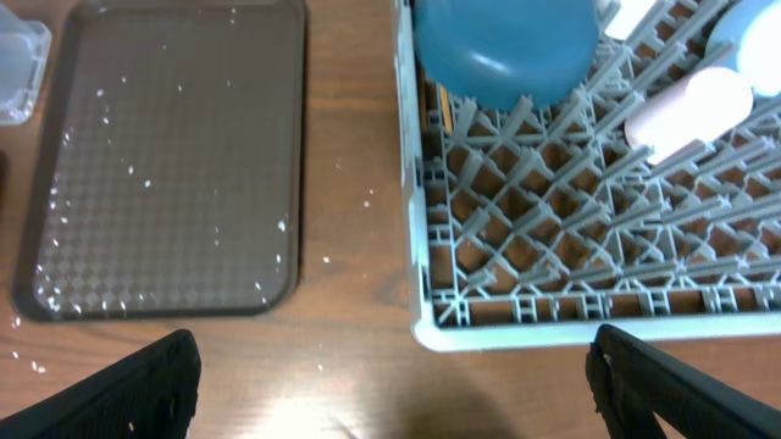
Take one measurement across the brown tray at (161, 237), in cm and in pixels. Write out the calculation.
Physical size ≈ 30.2 cm
Edge pixels: (39, 155), (299, 164)
Apparent size = √((299 - 39)² + (164 - 155)²) = 260 px
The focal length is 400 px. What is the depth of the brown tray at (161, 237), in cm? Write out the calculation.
Distance = focal length · physical size / apparent size = 400 · 30.2 / 260 = 46.5 cm
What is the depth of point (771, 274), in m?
0.400
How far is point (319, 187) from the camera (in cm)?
44.4
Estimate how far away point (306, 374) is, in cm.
39.3
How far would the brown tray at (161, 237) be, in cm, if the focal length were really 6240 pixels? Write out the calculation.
Distance = focal length · physical size / apparent size = 6240 · 30.2 / 260 = 724.8 cm
